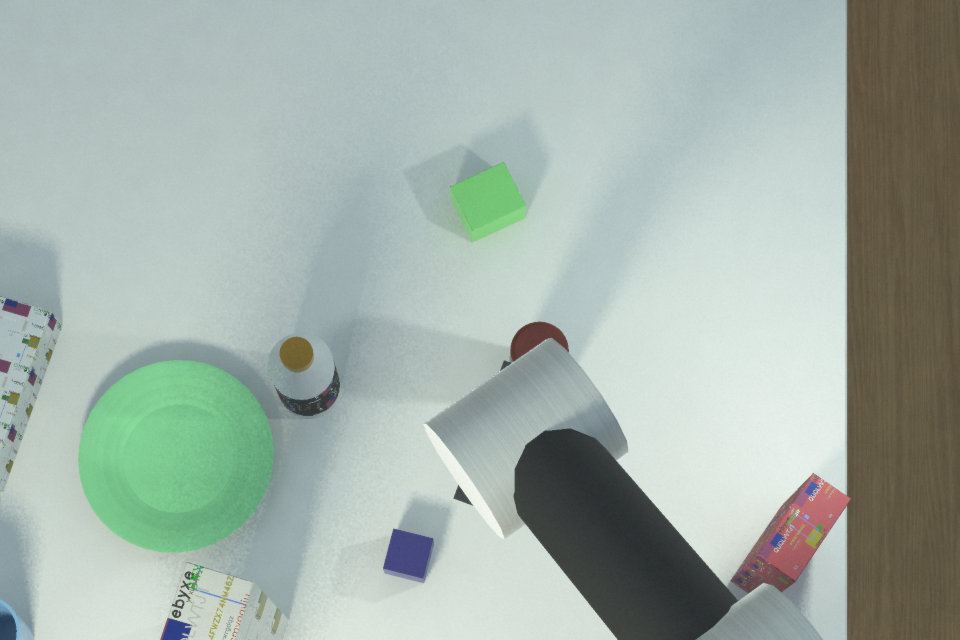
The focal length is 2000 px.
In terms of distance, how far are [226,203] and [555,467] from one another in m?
0.636

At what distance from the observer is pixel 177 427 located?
1.923 m

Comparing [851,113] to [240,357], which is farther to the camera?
[851,113]

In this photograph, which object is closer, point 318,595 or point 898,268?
point 318,595

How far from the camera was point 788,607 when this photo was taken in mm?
1333

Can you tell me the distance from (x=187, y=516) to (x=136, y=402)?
0.121 meters

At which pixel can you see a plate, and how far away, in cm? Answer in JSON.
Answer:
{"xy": [176, 456], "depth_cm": 191.6}

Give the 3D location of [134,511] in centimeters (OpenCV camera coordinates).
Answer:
(-32.8, 18.2, 189.7)

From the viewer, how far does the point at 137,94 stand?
2.010m

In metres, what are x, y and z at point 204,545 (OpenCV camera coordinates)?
(-0.259, 0.212, 1.878)

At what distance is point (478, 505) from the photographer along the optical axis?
1.551m

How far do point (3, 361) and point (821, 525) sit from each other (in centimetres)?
77.1

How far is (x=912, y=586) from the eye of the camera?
2.797m

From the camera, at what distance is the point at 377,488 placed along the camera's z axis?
6.275 feet

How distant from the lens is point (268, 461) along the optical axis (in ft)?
6.229

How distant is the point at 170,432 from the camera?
1.921 meters

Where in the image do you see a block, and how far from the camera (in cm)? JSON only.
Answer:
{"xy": [488, 202], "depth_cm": 193.9}

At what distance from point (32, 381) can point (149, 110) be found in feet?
0.994
